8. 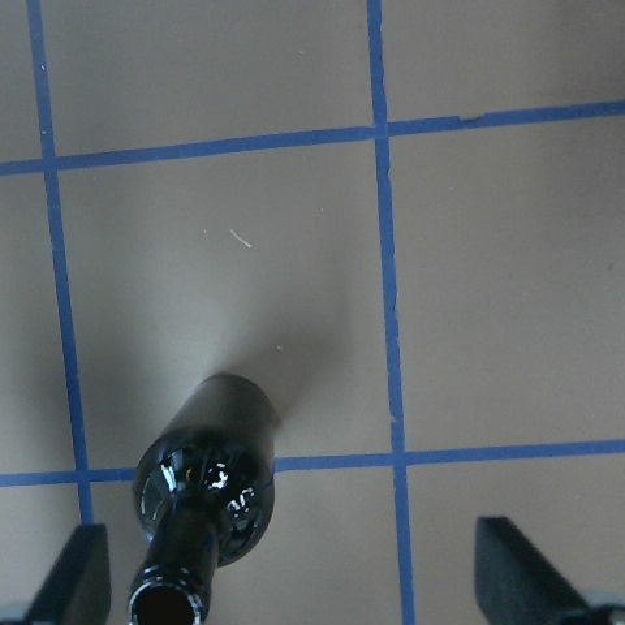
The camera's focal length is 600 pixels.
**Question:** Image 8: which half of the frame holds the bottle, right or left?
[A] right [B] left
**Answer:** B

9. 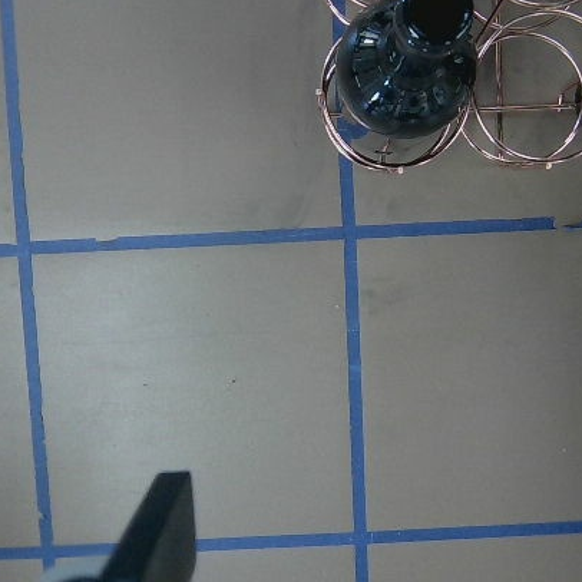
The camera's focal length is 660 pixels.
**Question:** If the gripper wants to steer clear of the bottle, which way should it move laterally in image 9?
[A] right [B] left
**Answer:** B

